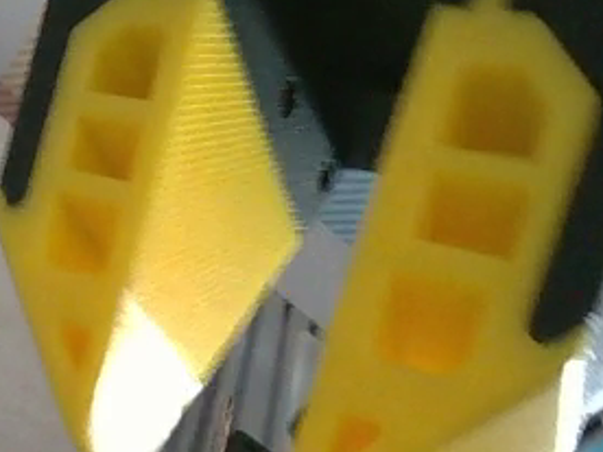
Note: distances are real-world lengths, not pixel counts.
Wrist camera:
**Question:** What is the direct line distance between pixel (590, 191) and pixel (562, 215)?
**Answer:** 0.3 centimeters.

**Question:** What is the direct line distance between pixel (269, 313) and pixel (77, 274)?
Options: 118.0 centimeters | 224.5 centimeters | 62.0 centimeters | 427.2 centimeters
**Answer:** 62.0 centimeters

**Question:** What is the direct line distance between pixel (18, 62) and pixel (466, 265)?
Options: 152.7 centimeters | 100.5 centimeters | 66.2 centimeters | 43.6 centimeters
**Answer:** 66.2 centimeters

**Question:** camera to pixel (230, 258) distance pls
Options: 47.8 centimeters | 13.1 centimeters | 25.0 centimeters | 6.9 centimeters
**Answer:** 13.1 centimeters

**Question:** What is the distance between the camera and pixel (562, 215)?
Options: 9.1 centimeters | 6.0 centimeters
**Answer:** 9.1 centimeters

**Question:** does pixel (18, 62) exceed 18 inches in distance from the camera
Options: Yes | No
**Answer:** Yes

